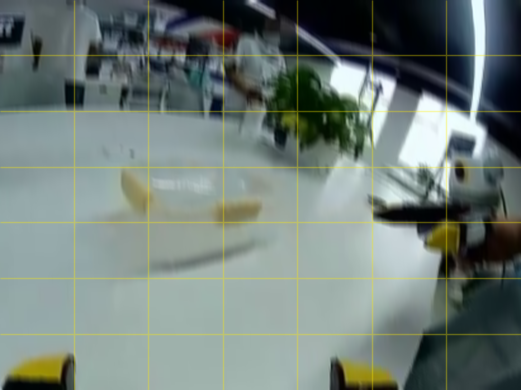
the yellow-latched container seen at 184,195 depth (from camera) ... 25.8 centimetres
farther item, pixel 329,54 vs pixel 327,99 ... pixel 329,54
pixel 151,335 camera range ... 17.5 centimetres
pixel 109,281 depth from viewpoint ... 20.6 centimetres
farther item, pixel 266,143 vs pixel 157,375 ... pixel 266,143
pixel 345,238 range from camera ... 49.5 centimetres
